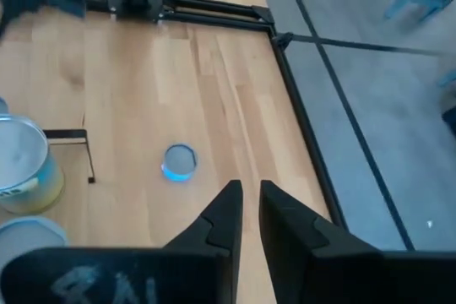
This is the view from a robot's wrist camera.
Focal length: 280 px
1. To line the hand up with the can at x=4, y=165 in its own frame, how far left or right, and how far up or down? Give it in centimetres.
left 18.6; down 3.2
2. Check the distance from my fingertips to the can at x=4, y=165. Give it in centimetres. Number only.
21.6
